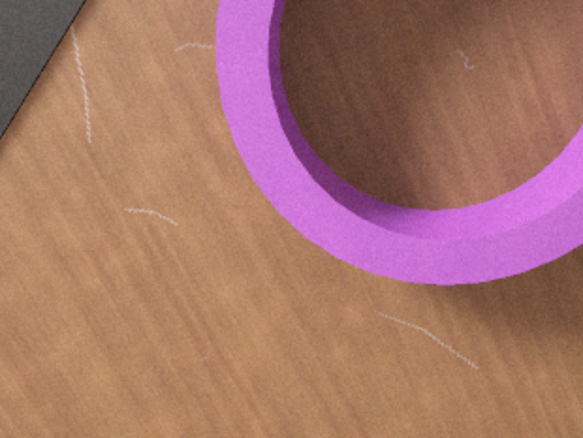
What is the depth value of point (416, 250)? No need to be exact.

It's about 15 centimetres away.

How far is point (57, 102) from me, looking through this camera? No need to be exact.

That's 17 centimetres.

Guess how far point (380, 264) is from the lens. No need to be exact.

Its depth is about 15 centimetres.

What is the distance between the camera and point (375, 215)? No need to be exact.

Looks like 16 centimetres.

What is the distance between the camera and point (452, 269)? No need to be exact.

The depth is 15 centimetres.

